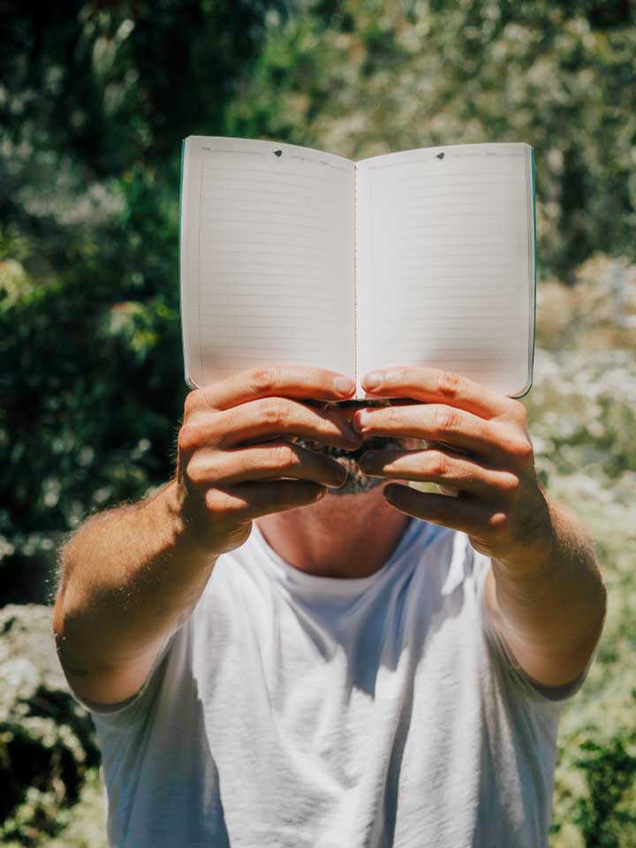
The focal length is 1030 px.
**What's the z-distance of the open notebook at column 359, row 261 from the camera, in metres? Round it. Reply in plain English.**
From the viewpoint of this photo, the open notebook at column 359, row 261 is 0.58 m away.

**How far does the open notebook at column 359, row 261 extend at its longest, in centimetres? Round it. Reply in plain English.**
Lengthwise, the open notebook at column 359, row 261 comes in at around 19 cm.

